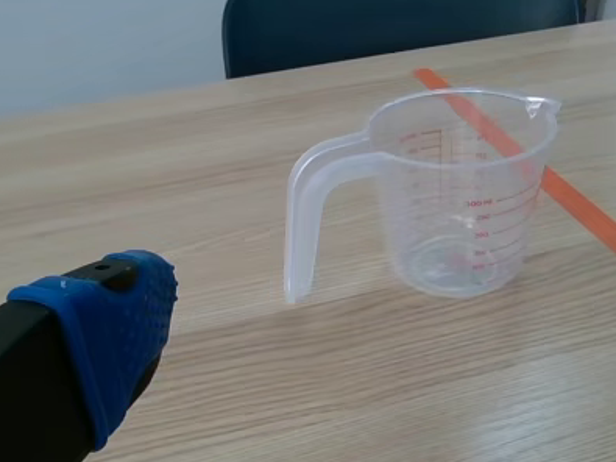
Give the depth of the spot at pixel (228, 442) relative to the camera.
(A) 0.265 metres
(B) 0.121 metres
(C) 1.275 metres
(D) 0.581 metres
A
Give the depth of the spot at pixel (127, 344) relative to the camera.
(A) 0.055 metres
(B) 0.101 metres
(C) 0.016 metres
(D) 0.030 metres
B
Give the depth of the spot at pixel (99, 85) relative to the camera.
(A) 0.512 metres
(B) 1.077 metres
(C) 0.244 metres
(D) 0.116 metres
B
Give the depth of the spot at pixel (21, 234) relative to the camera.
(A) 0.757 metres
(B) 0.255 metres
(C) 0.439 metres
C
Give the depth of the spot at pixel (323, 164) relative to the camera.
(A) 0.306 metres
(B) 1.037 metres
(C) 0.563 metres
A
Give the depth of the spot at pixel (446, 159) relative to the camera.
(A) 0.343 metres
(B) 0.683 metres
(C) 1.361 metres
A
